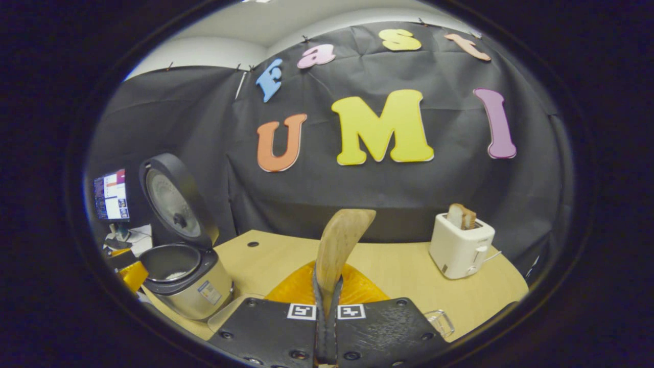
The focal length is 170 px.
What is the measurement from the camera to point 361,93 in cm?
54.5

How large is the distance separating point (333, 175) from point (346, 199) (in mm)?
119

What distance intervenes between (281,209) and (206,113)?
0.945m

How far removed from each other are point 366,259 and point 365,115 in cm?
58.9

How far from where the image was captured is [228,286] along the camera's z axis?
270mm

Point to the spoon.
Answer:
[340, 245]

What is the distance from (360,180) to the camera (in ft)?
2.019

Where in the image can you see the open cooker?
(186, 278)

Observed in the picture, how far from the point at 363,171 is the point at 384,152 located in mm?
116

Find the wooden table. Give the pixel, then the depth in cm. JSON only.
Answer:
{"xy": [398, 266], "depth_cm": 43.9}

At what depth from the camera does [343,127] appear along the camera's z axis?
61.4 cm

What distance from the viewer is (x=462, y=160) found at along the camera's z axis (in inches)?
16.18

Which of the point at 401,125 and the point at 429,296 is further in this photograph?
the point at 401,125

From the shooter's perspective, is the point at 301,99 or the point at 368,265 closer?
the point at 368,265

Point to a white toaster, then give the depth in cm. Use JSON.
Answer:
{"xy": [460, 245], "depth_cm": 28.9}

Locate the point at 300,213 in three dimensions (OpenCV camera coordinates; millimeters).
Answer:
(-116, 81, 773)

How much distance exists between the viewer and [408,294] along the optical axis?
30.8 cm

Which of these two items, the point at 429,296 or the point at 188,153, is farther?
the point at 188,153

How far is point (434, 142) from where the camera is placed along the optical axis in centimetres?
45.5

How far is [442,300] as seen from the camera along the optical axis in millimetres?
243

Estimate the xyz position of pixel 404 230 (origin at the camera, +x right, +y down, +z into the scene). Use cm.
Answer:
(29.7, 13.6, 57.4)
